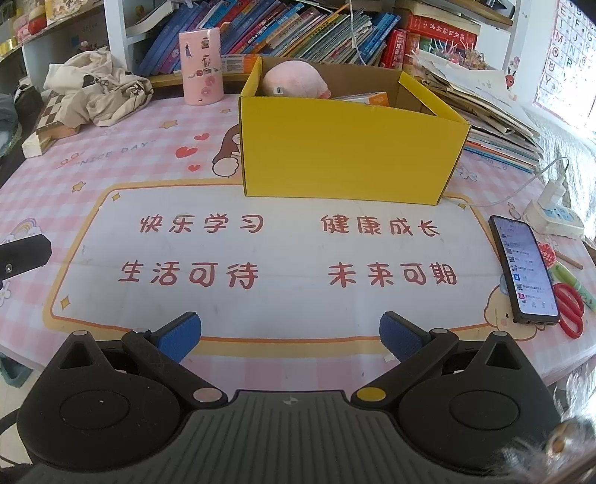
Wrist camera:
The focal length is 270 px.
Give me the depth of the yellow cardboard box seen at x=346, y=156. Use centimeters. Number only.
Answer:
26
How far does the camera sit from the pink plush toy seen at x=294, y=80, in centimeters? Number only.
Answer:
30
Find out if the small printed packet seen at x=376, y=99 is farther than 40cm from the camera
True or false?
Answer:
False
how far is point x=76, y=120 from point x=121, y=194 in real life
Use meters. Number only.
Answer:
0.33
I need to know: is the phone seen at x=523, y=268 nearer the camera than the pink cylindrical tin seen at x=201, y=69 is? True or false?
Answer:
True
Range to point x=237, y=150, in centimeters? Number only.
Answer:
37
